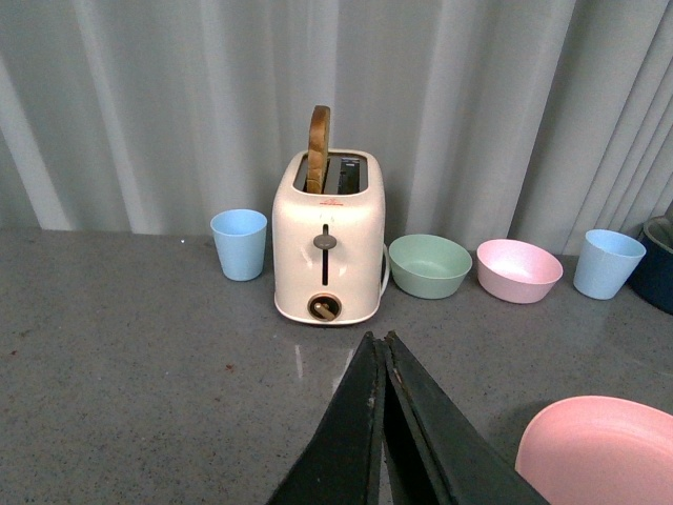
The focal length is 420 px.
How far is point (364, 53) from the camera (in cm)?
57.5
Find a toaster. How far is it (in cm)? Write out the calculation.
Position in the image: (330, 267)
Opposite edges: (272, 239), (383, 235)
Size in the image = sqrt((383 - 272)^2 + (239 - 235)^2) = 111 px
Physical size: about 12.3 cm
Distance = focal length * physical size / size in the image = 420 * 12.3 / 111 = 46.5 cm
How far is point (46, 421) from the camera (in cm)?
39.7
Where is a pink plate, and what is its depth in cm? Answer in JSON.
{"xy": [590, 449], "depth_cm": 38.6}
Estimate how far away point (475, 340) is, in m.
0.523
